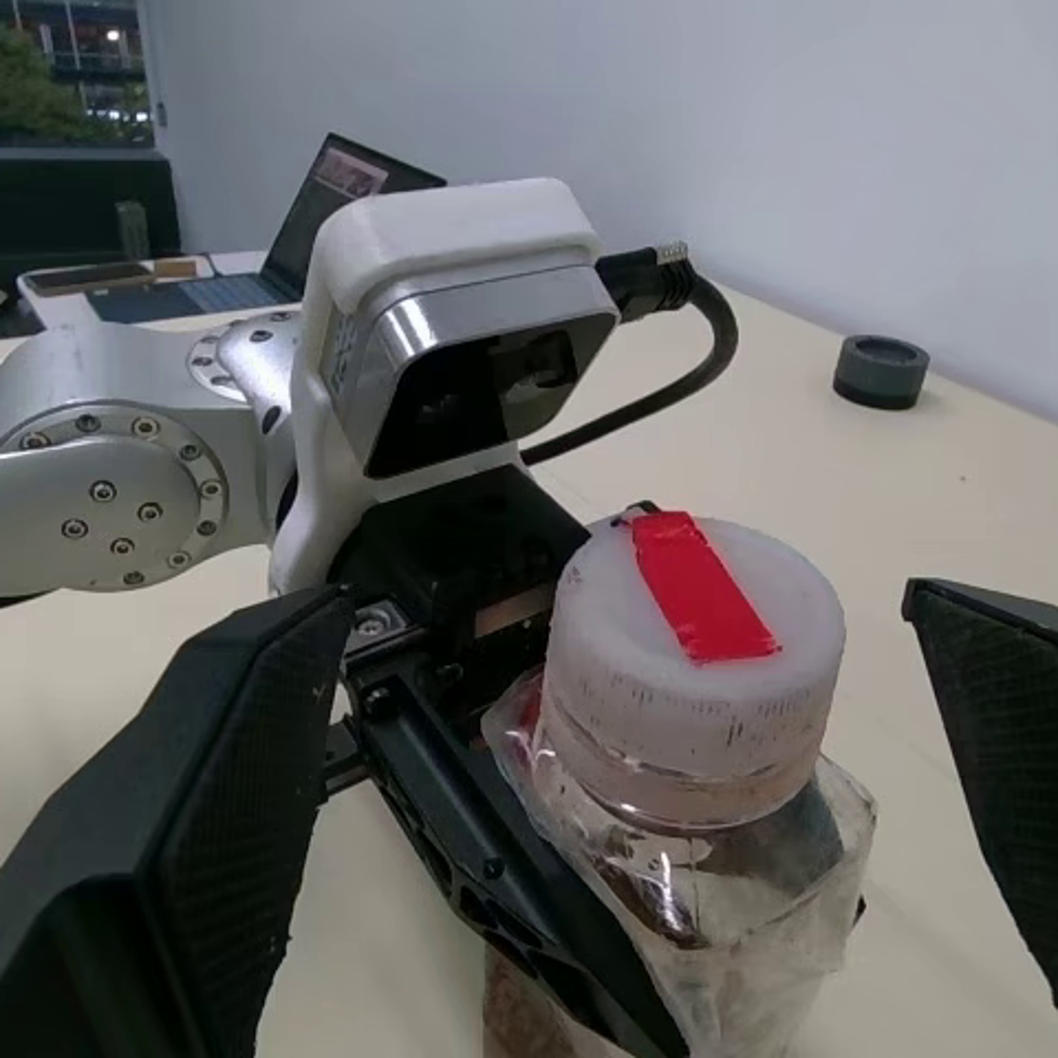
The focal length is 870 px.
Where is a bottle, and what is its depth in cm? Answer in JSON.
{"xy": [682, 761], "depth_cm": 10.7}
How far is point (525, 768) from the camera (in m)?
0.134
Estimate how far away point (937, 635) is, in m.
0.098
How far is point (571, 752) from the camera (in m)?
0.120
